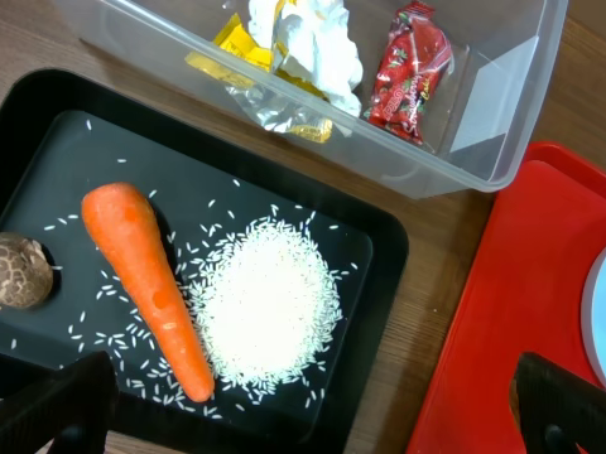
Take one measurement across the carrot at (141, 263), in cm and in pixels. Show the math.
Actual size: about 14.7 cm
Endpoints: (103, 187), (209, 398)
Size in pixels = sqrt((209 - 103)^2 + (398 - 187)^2) = 236 px
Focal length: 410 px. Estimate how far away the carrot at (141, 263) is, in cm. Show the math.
Depth = focal length * actual size / size in pixels = 410 * 14.7 / 236 = 25.5 cm
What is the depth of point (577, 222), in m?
0.381
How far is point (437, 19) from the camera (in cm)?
35.5
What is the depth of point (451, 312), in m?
0.339
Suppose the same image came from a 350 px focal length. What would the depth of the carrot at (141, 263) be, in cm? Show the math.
Depth = focal length * actual size / size in pixels = 350 * 14.7 / 236 = 21.8 cm
